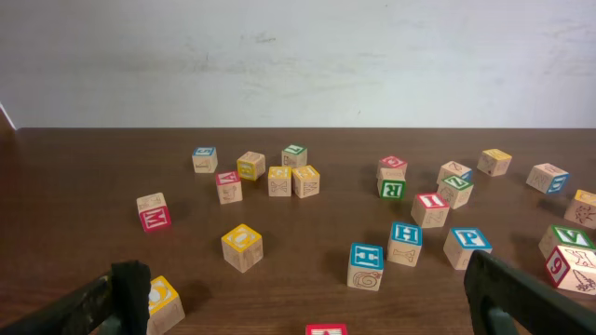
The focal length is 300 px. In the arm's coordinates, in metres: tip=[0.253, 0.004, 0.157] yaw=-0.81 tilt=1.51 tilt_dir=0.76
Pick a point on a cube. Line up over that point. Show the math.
Cube: at (467, 240)
Where the gripper would land: below the image
Gap right in the image ≈ 0.174 m
Gap up in the image ≈ 0.163 m
Image right, in the arm's axes = (cos(yaw), sin(yaw)) = (cos(-0.81), sin(-0.81)) = (0.689, -0.724)
Image up, in the arm's axes = (-sin(yaw), cos(yaw)) = (0.724, 0.689)
Move = gap right × image right + gap up × image up = 0.174 × (0.689, -0.724) + 0.163 × (0.724, 0.689) = (0.238, -0.014) m
Target = tip + move = (0.253, 0.004) + (0.238, -0.014) = (0.491, -0.010) m
Length of the move = √(0.238² + (-0.014)²) = 0.238 m
Lined up before the move (within 0.02 m)? 0.238 ≥ 0.02, so no
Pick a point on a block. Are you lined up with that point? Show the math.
Block: at (240, 241)
Where the gripper would land: below the image
Gap right in the image ≈ -0.055 m
Gap up in the image ≈ 0.159 m
Image right, in the arm's axes = (cos(yaw), sin(yaw)) = (cos(-0.81), sin(-0.81)) = (0.689, -0.724)
Image up, in the arm's axes = (-sin(yaw), cos(yaw)) = (0.724, 0.689)
Move = gap right × image right + gap up × image up = -0.055 × (0.689, -0.724) + 0.159 × (0.724, 0.689) = (0.077, 0.149) m
Target = tip + move = (0.253, 0.004) + (0.077, 0.149) = (0.330, 0.153) m
Length of the move = √(0.077² + 0.149²) = 0.168 m
Lined up (within 0.02 m)? 0.168 ≥ 0.02, so no
